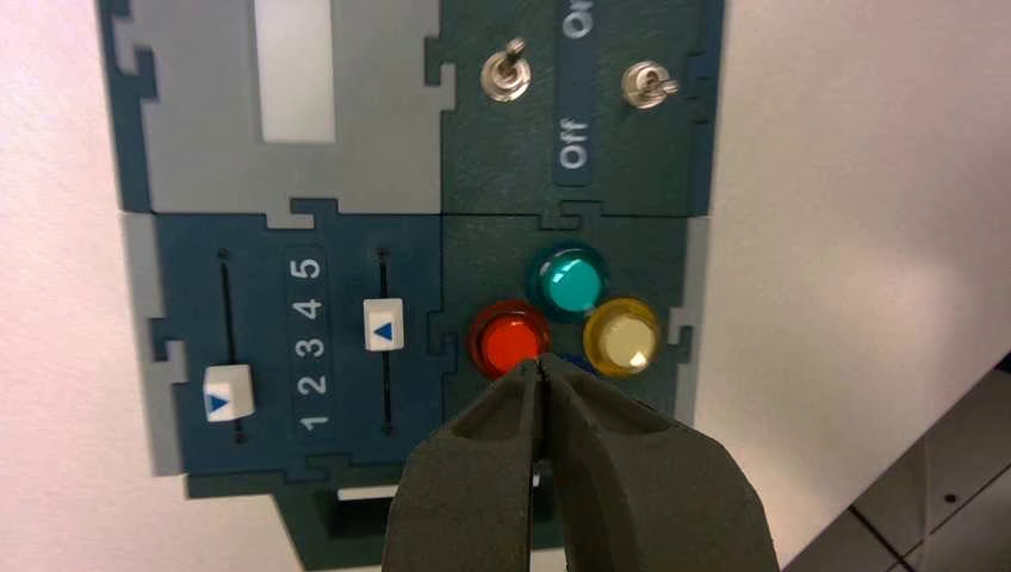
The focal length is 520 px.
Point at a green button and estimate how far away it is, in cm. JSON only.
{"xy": [574, 283], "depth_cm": 19.6}
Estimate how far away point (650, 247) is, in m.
0.209
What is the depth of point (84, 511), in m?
0.280
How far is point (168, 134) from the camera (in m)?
0.174
